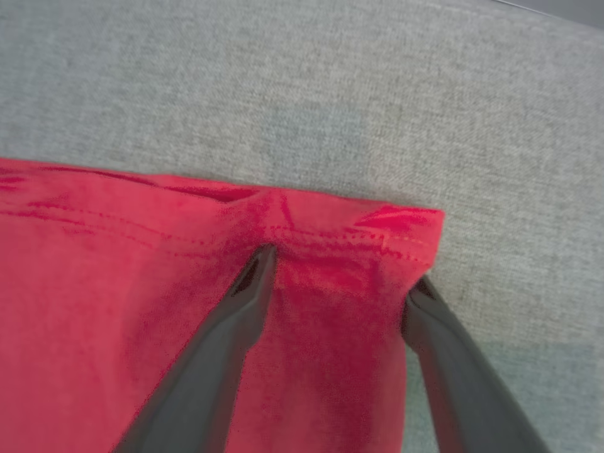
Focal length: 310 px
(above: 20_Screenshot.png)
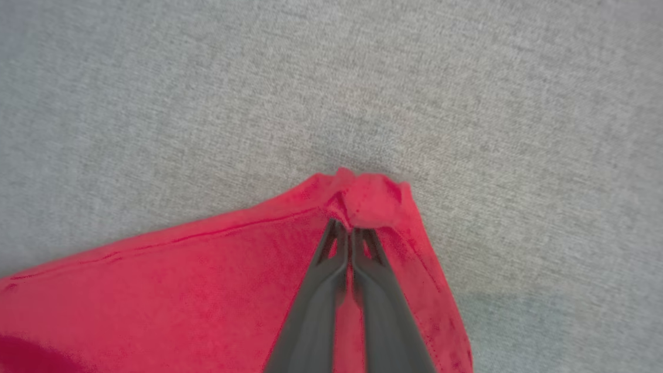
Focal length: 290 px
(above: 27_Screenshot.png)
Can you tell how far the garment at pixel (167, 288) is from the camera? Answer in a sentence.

Relative to the camera, the garment at pixel (167, 288) sits at a depth of 125 millimetres.

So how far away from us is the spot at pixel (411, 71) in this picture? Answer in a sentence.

Along the camera's viewing axis, the spot at pixel (411, 71) is 115 millimetres out.

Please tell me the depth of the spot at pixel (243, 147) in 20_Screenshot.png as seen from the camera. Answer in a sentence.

Looking through the camera, the spot at pixel (243, 147) in 20_Screenshot.png is about 122 millimetres away.

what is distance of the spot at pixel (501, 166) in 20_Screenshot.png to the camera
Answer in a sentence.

Relative to the camera, the spot at pixel (501, 166) in 20_Screenshot.png sits at a depth of 111 millimetres.

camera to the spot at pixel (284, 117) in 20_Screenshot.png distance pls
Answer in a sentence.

The spot at pixel (284, 117) in 20_Screenshot.png lies at roughly 121 millimetres from the camera.

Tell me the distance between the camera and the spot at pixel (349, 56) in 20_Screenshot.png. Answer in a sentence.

Measured from the camera, the spot at pixel (349, 56) in 20_Screenshot.png is 119 millimetres away.

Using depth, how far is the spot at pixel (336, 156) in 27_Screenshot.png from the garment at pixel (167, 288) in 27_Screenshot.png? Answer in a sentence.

The estimated distance from the garment at pixel (167, 288) in 27_Screenshot.png to the spot at pixel (336, 156) in 27_Screenshot.png is 93 millimetres.

